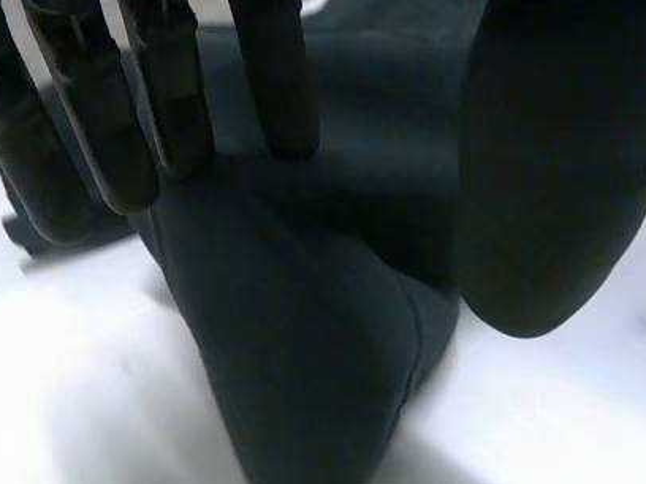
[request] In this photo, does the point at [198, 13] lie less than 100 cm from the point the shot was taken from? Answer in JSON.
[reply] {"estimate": true}
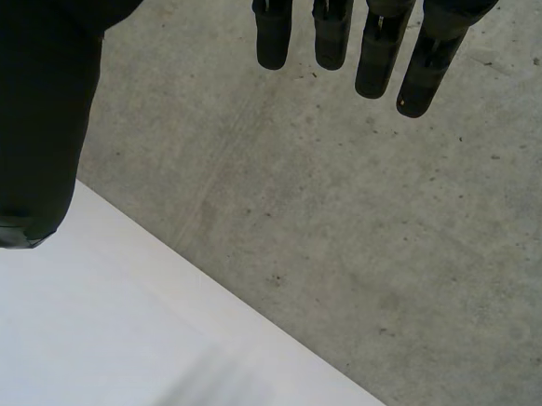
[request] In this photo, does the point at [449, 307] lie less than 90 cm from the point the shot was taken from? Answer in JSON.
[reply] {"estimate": true}
